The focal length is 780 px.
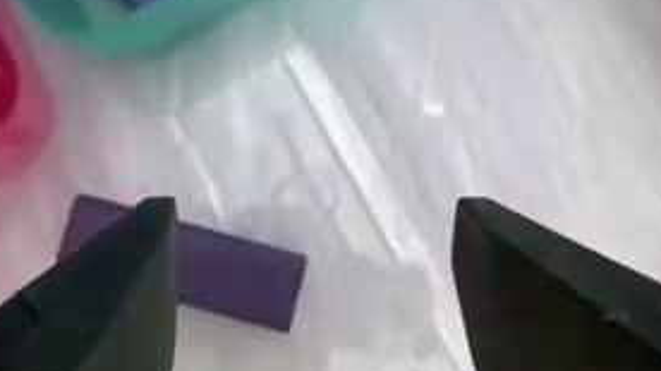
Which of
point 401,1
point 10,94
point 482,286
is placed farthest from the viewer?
point 401,1

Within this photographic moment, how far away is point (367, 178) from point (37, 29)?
0.13 metres

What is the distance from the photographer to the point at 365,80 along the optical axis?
0.898ft

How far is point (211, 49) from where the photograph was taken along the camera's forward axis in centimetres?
26.9

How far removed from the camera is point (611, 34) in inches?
11.19

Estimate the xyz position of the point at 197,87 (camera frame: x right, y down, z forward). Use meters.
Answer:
(-0.047, -0.034, 0.267)

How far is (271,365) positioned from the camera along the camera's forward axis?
262 millimetres

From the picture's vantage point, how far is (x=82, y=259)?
85 mm

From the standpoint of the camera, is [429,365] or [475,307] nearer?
[475,307]

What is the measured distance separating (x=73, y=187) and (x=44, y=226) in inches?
0.63

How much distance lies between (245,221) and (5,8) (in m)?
0.11

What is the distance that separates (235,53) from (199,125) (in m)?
0.03

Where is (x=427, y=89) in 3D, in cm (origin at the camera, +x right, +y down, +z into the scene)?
(3.3, -3.4, 27.6)

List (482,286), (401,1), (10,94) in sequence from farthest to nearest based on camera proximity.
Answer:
1. (401,1)
2. (10,94)
3. (482,286)

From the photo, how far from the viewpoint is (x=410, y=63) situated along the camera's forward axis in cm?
27.6

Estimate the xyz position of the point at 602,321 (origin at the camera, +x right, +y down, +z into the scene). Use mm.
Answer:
(24, 12, 77)

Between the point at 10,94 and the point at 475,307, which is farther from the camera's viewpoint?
the point at 10,94

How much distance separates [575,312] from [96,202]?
19.6cm

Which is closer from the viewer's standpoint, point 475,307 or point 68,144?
point 475,307

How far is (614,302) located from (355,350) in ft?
0.63

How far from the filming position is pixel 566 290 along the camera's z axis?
0.08 metres

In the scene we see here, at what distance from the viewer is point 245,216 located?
0.27 m

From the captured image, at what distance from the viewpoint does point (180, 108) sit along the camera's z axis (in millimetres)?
266
